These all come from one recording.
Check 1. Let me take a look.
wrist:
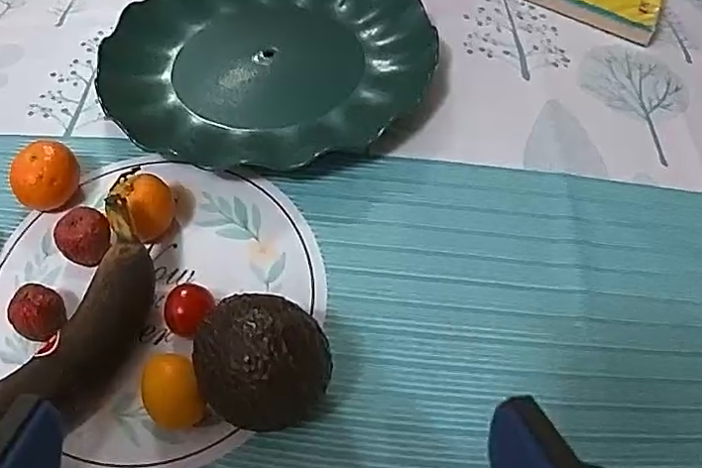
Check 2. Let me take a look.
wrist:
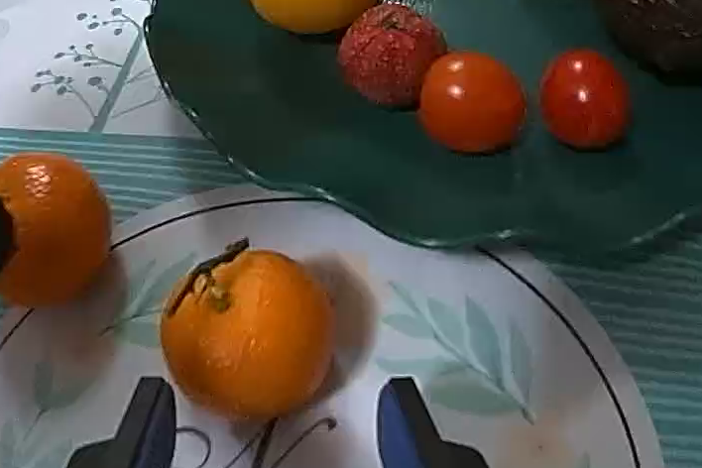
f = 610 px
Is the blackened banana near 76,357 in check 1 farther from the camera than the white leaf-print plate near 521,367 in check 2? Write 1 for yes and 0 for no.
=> 1
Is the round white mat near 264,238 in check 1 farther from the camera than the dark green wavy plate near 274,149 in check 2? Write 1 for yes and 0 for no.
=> 1
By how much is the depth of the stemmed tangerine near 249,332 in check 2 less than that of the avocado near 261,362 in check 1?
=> 4.7 in
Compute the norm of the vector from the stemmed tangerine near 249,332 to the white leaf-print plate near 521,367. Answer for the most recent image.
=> About 2.7 in
